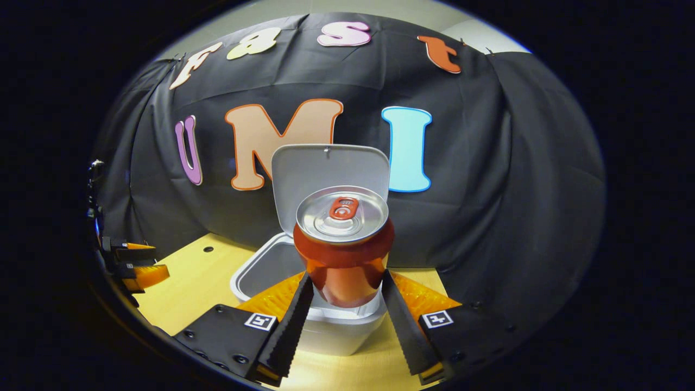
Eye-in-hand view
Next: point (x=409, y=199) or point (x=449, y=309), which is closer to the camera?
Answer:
Point (x=449, y=309), it seems.
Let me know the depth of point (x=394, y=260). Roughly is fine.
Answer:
Estimated at 0.58 metres.
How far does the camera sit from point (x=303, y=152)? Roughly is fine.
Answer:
About 0.25 metres.
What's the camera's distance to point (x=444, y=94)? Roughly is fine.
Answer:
Somewhere near 0.43 metres.
